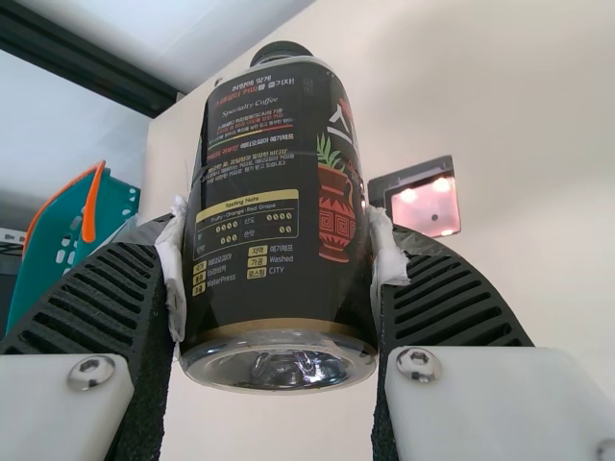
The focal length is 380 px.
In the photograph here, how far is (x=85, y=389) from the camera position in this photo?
0.06 metres

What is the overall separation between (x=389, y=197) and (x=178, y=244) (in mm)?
180

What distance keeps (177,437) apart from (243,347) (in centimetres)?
33.9

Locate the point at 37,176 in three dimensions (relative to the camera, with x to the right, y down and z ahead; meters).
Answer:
(-0.616, -0.123, 0.850)

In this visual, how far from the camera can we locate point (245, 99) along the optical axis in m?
0.11

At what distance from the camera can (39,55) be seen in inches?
16.76

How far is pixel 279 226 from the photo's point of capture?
94mm

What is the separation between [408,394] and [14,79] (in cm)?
69.6

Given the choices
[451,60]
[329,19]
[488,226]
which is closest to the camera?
[488,226]

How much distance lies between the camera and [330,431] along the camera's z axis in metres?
0.25

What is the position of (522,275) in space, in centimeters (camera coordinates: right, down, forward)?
(11.1, 2.3, 19.5)

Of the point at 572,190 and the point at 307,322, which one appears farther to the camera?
the point at 572,190

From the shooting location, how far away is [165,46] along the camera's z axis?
47.7cm

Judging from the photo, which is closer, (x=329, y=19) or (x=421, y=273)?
(x=421, y=273)

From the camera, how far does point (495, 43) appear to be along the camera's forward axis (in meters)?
0.23

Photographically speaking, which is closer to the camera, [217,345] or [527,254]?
[217,345]

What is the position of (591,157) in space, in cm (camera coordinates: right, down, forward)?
(14.1, -3.6, 18.5)

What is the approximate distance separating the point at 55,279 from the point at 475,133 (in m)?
0.69

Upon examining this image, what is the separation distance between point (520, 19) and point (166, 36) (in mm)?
401

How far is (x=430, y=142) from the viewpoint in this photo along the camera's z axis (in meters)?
0.24

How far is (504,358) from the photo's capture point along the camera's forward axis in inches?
2.55

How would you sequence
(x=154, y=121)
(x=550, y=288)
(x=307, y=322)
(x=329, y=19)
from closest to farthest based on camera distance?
(x=307, y=322) < (x=550, y=288) < (x=329, y=19) < (x=154, y=121)

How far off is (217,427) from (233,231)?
0.29m
